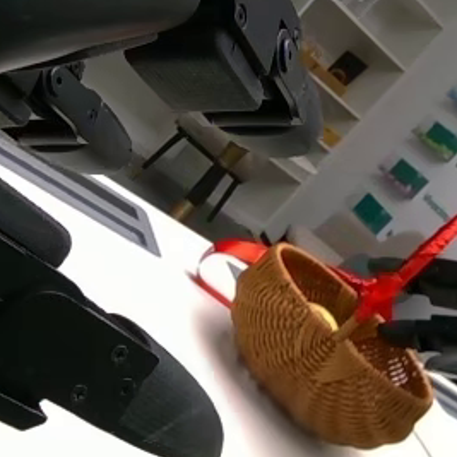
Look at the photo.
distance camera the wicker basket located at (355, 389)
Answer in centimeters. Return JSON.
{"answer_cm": 48.7}

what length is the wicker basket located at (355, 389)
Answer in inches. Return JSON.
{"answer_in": 6.8}

